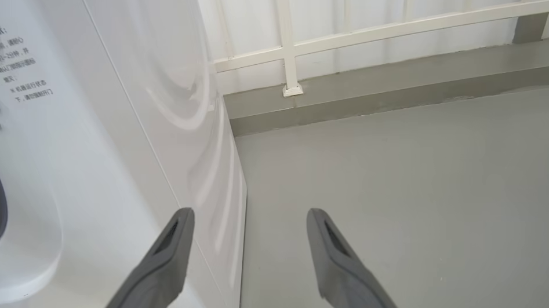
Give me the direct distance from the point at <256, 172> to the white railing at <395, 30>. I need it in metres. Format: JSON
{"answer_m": 0.64}

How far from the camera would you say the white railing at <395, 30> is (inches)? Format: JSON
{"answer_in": 38}

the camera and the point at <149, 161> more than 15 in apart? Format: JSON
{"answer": false}

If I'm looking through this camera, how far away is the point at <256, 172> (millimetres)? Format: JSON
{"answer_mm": 811}

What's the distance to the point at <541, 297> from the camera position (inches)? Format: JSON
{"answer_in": 18}

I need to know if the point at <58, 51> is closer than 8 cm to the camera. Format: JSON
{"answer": false}

